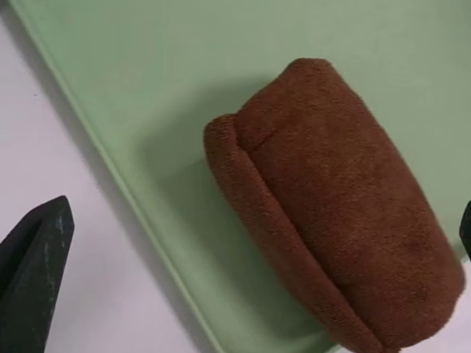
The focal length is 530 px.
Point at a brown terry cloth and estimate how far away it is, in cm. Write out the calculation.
Position in the image: (314, 179)
Endpoints: (257, 92), (422, 339)
Span in the image = √((422 − 257)² + (339 − 92)²) = 297 px
Real span ≈ 12.0 cm
Distance from the camera = focal length × real span ÷ span in the image = 530 × 12.0 ÷ 297 = 21.4 cm
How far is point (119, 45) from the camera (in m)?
0.261
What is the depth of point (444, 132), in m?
0.290
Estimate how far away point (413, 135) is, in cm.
28.7
